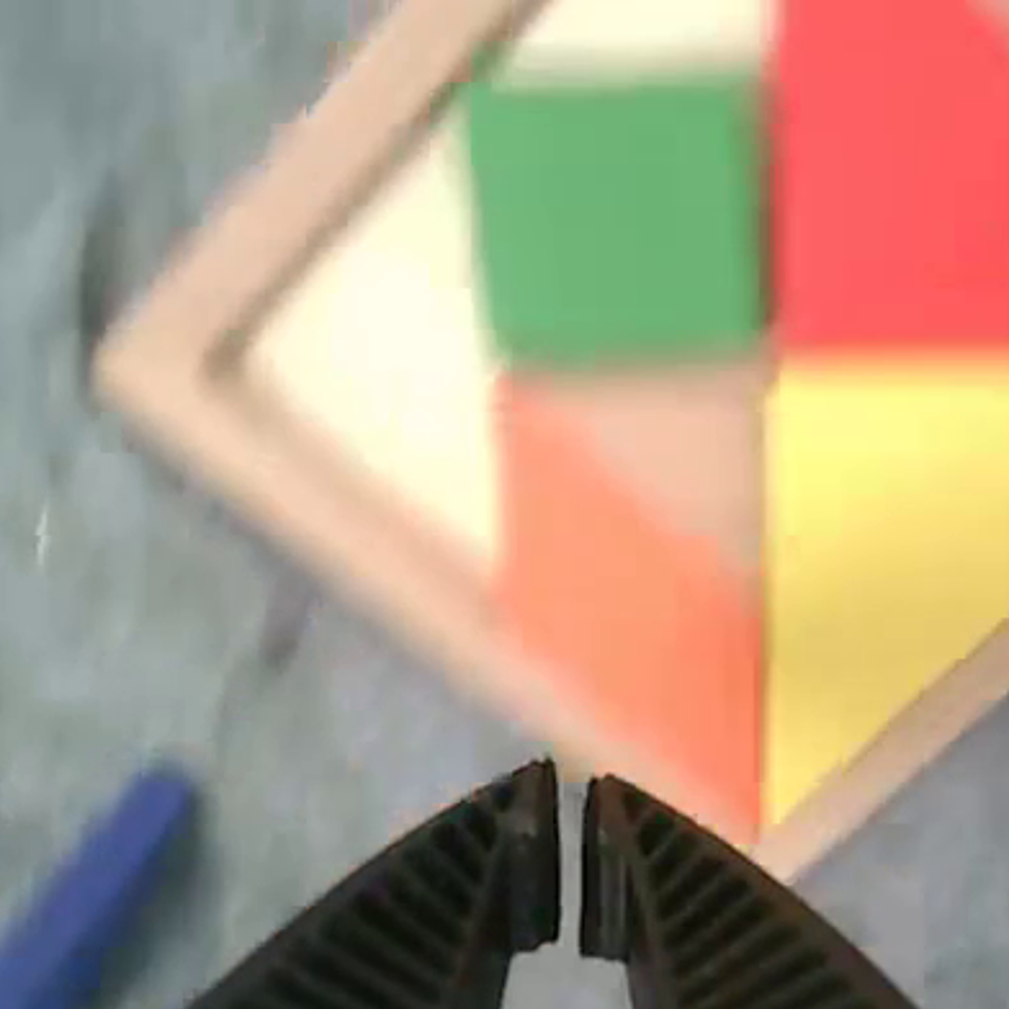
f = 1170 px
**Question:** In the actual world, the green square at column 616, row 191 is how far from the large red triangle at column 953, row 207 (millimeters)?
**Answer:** About 42 mm

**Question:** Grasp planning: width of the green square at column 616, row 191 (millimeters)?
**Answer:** About 35 mm

